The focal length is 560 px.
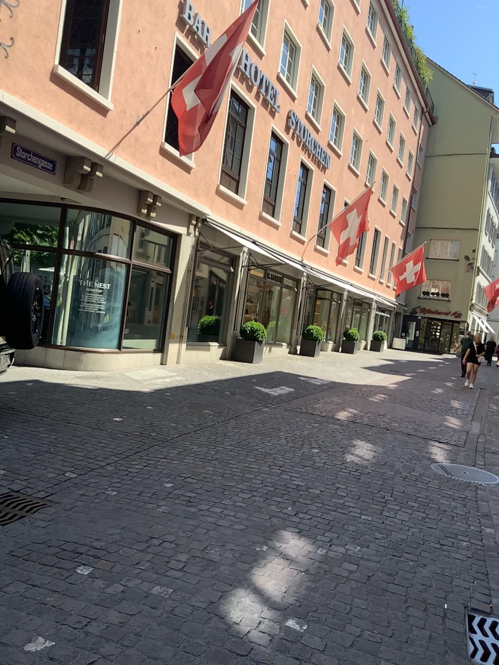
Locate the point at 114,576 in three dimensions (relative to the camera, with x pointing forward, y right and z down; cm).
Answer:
(271, -66, 120)

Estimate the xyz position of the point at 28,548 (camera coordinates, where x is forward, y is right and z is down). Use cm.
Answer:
(294, -117, 115)

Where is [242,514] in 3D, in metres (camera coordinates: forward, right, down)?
(3.77, -0.06, 1.25)

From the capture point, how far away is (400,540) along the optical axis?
3.73 metres

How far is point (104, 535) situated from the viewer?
3.20m

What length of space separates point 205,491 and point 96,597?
67.1 inches

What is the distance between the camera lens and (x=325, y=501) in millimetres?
4266

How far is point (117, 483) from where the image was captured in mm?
4160

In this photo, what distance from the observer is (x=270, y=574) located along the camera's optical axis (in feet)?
9.71

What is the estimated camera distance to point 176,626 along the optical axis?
2.36m

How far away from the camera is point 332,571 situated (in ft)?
10.2

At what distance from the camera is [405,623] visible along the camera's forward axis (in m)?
2.70

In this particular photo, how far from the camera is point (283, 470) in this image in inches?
195

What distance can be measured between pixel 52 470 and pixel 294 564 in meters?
2.15
